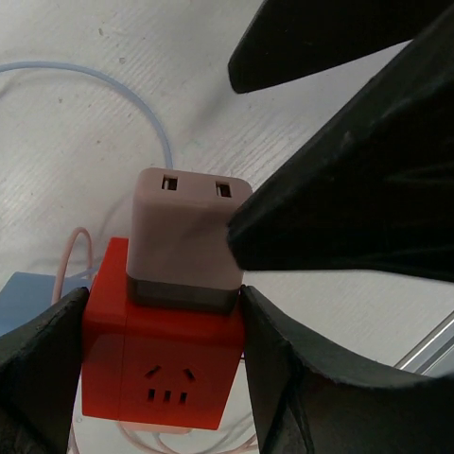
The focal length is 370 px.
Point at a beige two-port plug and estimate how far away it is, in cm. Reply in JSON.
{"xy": [181, 232], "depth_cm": 11.8}
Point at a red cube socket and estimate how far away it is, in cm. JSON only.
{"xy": [162, 355], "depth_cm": 13.3}
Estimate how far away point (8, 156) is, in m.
0.21
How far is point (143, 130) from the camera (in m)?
0.22
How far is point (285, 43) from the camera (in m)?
0.12
